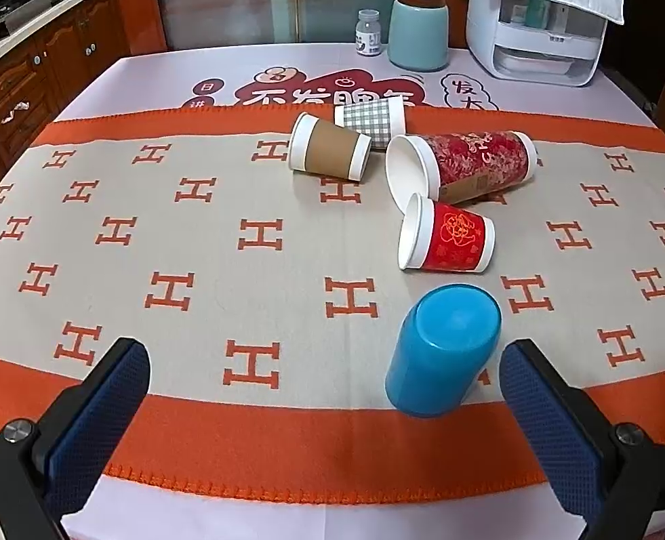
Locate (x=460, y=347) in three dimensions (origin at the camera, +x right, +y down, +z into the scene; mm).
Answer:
(77, 48, 242)

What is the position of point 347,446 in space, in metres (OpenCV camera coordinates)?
(0.012, 0.135, 0.300)

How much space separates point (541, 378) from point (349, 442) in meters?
0.236

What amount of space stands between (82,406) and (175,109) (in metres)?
0.639

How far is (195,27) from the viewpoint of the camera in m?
0.791

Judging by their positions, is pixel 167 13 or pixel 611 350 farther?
pixel 167 13

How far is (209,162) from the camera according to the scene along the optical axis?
1.692 feet

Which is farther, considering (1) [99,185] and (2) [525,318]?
(1) [99,185]

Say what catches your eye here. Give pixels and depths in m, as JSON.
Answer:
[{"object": "small jar", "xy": [367, 32], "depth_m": 0.701}, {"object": "blue plastic cup", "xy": [442, 349], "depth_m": 0.242}, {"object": "white appliance", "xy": [538, 12], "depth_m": 0.582}, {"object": "teal canister", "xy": [419, 30], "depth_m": 0.629}, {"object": "table", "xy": [186, 240], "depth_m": 0.431}]

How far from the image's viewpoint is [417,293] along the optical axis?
388 mm

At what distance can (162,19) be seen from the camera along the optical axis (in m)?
0.761

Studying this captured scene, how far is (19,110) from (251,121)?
134.0cm

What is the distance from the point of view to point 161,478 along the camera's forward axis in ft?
0.910

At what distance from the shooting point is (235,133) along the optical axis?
1.831 ft

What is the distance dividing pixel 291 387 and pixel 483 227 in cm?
21.9

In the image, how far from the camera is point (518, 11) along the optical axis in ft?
1.911

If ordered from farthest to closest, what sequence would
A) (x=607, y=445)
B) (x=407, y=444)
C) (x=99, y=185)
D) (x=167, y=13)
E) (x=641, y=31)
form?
(x=641, y=31) > (x=167, y=13) > (x=99, y=185) > (x=407, y=444) > (x=607, y=445)

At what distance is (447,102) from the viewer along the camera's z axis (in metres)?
0.615
